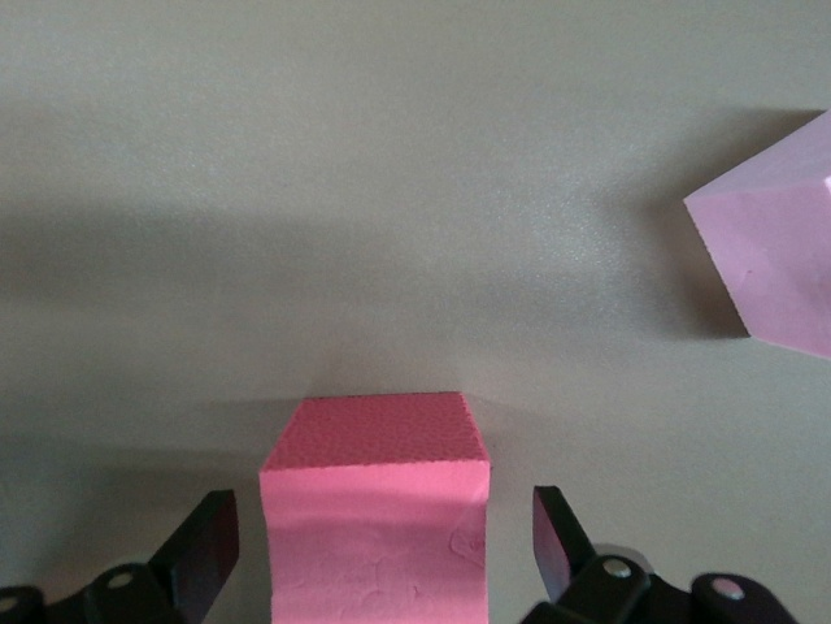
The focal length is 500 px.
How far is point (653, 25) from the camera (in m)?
0.170
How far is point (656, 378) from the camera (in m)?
0.188
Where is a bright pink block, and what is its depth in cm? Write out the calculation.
Location: (373, 481)
Edge pixels: (264, 508), (484, 508)
Span in pixels = 484 - 264 = 220 px
Actual span ≈ 5.6 cm
Depth = focal length × actual span / span in pixels = 500 × 5.6 / 220 = 12.7 cm
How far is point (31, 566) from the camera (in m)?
0.192
